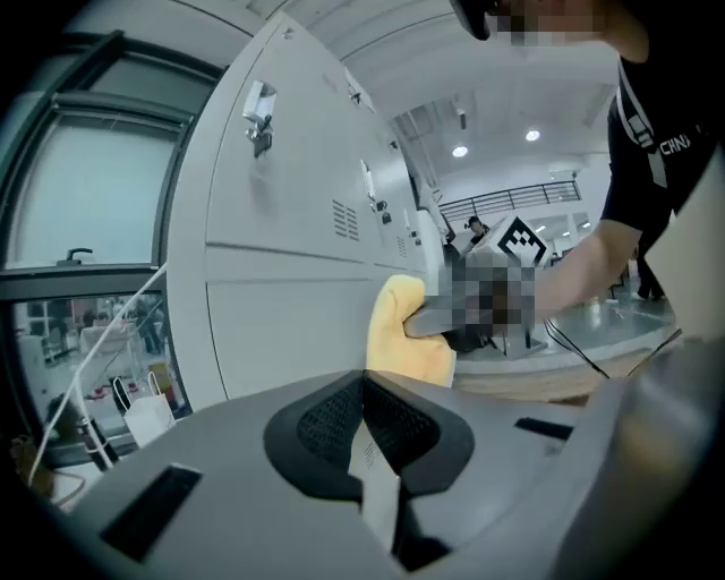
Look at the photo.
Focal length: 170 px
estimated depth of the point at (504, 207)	473.7 cm.
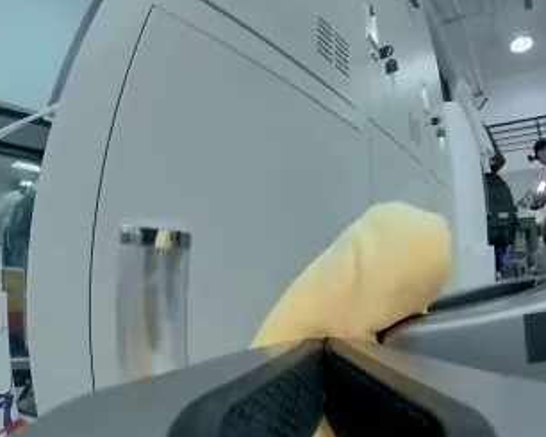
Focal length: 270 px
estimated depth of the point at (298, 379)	8.8 cm.
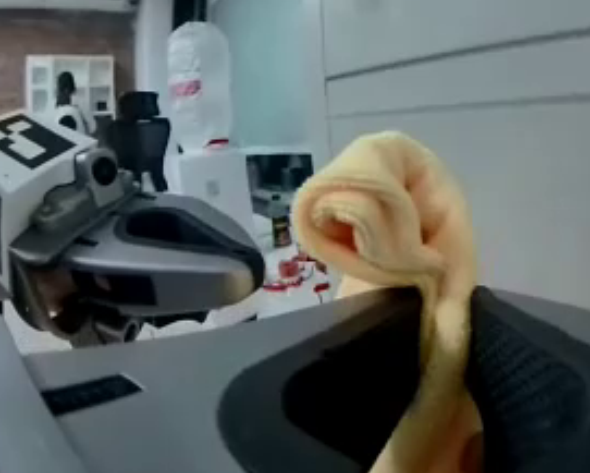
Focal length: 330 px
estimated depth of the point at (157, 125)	267.8 cm.
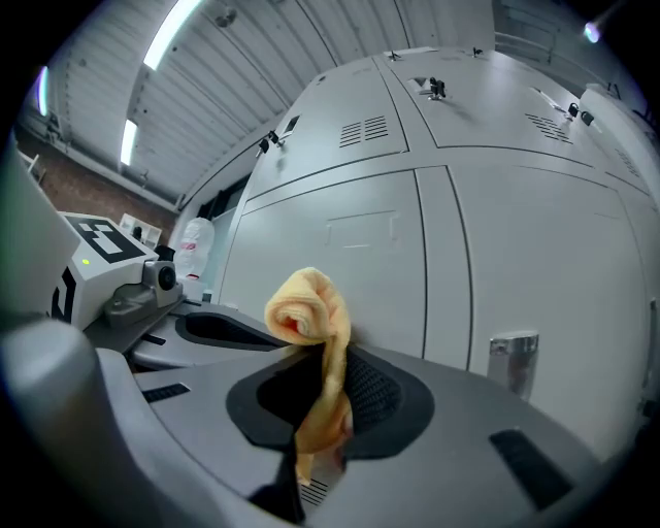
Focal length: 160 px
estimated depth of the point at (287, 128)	28.9 cm.
